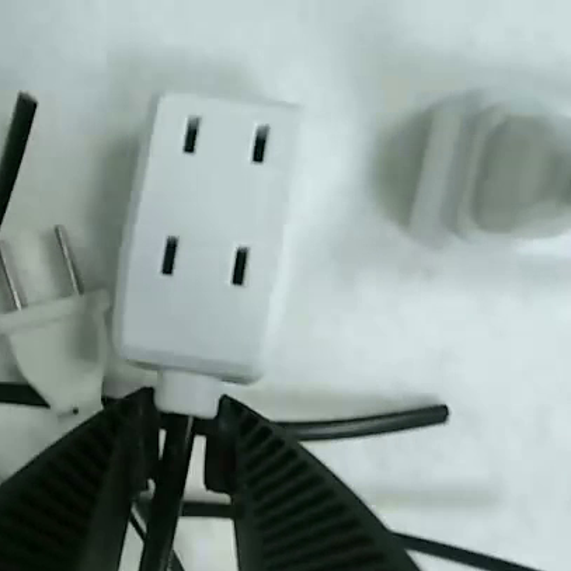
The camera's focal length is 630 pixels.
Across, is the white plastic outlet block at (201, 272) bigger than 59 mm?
no
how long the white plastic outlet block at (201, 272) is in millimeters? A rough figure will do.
about 49 mm
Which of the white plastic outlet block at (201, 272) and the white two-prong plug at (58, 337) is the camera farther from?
the white two-prong plug
